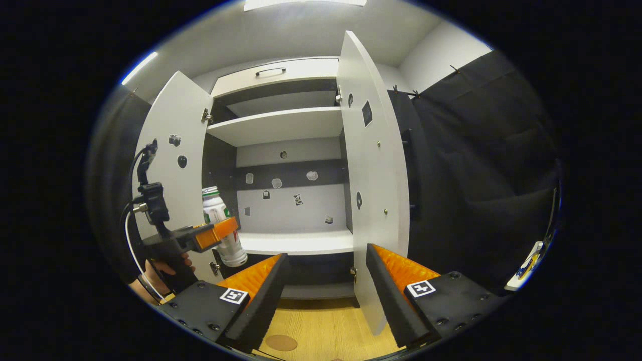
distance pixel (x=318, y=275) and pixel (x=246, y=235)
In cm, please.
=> 35.2 centimetres
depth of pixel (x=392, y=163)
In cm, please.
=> 15.0 centimetres
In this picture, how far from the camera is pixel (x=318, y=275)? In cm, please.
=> 54.8 centimetres
